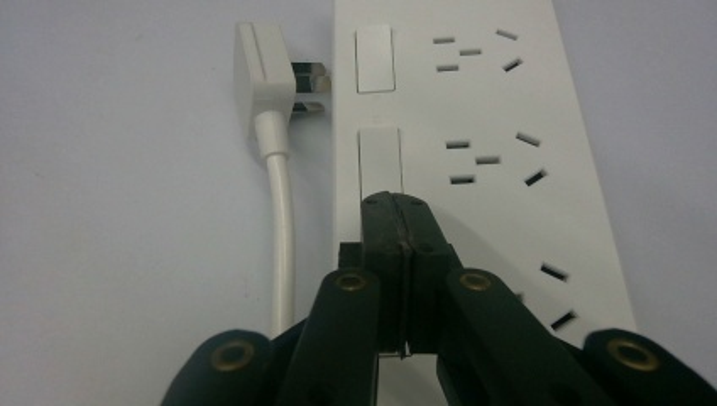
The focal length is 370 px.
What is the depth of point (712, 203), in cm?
13.2
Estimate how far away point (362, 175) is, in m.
0.12
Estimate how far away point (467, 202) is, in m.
0.12
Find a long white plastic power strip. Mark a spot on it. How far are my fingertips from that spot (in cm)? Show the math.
Where the fingertips would meet: at (387, 224), depth: about 11.2 cm
Long white plastic power strip: at (459, 129), depth: about 12.4 cm
Forward = object depth - fingertip depth = 12.4 - 11.2 = 1.2 cm
Right of the fingertips: about 2.5 cm
Down from the fingertips: about -3.1 cm
Distance = sqrt(forward^2 + right^2 + down^2) = sqrt(1.2^2 + 2.5^2 + (-3.1)^2) = 4.2 cm
